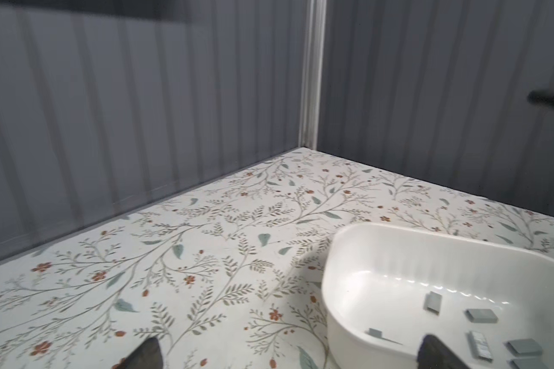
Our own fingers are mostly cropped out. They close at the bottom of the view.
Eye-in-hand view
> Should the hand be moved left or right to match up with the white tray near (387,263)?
right
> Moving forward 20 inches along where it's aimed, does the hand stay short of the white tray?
No
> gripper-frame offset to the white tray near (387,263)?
Right by 4.8 inches, down by 5.7 inches, forward by 8.3 inches
